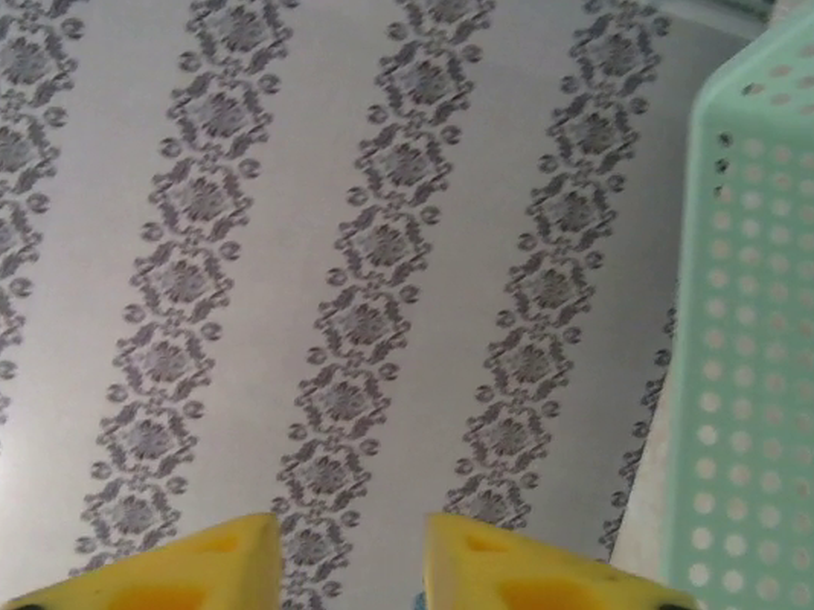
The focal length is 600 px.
Tell me whether the jaws would still fall short of the grey floral wallpaper located at (326, 308) once pushed 80 centimetres along their axis.
A) No
B) Yes

A

to get to the pale green basket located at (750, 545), which way does the gripper go and how far on each axis
A) right by 17.3 centimetres / down by 12.8 centimetres / forward by 11.7 centimetres
B) left by 17.3 centimetres / down by 12.8 centimetres / forward by 11.7 centimetres
C) right by 17.3 centimetres / up by 12.8 centimetres / forward by 11.7 centimetres
D) left by 17.3 centimetres / up by 12.8 centimetres / forward by 11.7 centimetres

A

Is the grey floral wallpaper located at (326, 308) rightward of where the gripper currently is?
A) Yes
B) No

B

